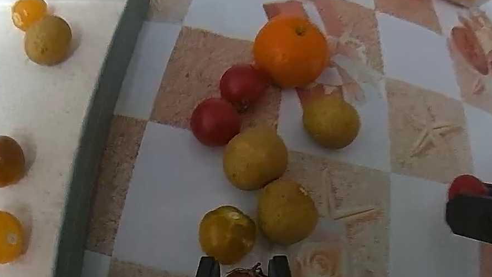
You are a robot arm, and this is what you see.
From the image, the width of the yellow-green fruit at column 285, row 208 is estimated at 24 mm.
As the crow flies, the white tray at column 57, row 108 to the yellow fruit at column 227, row 233 is 104 mm.
